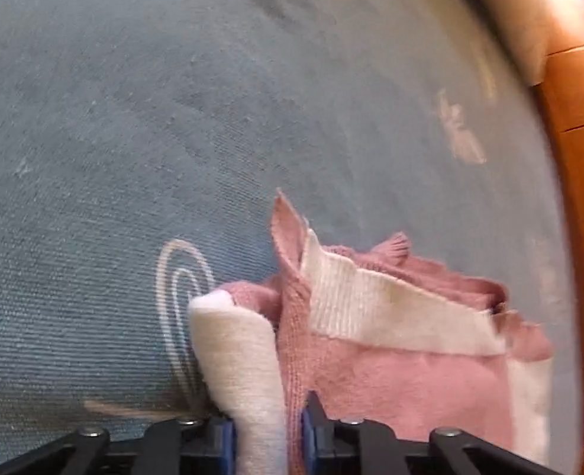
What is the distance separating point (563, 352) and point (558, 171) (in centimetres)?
50.6

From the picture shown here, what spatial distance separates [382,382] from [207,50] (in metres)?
0.167

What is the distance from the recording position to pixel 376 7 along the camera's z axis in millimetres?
341

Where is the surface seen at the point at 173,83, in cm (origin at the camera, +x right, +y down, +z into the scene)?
(-4.3, -5.8, 15.2)

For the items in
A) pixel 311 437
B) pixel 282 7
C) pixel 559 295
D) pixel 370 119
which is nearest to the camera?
pixel 311 437

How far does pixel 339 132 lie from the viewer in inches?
9.24

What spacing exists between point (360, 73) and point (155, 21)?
15.8 cm

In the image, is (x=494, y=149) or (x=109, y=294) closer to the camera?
(x=109, y=294)

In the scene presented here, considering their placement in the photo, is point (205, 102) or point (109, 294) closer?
point (109, 294)

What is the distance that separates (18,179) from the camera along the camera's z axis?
0.101 metres

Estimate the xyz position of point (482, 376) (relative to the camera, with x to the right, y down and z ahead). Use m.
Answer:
(0.134, 0.092, 0.275)

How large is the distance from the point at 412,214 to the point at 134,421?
221mm

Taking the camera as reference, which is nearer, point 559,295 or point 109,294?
point 109,294

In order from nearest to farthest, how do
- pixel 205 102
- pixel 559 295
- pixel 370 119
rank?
pixel 205 102 → pixel 370 119 → pixel 559 295

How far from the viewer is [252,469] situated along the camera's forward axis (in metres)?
0.114

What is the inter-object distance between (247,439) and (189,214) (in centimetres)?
7.4

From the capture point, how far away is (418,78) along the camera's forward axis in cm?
36.6

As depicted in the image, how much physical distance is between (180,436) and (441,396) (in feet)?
0.601

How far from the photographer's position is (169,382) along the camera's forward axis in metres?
0.122

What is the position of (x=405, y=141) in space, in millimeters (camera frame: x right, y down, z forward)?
(81, -70, 304)

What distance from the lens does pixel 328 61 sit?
0.247 m

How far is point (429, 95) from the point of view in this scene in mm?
377

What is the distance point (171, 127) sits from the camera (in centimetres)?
14.7
